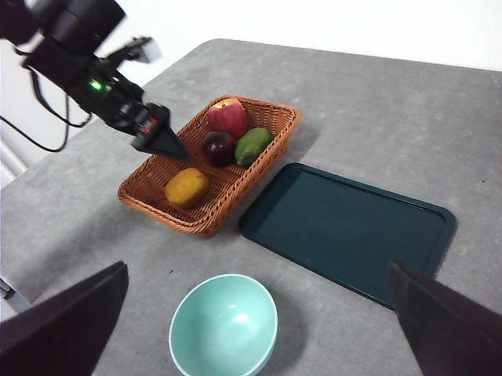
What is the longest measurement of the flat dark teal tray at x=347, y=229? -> 27.0 centimeters
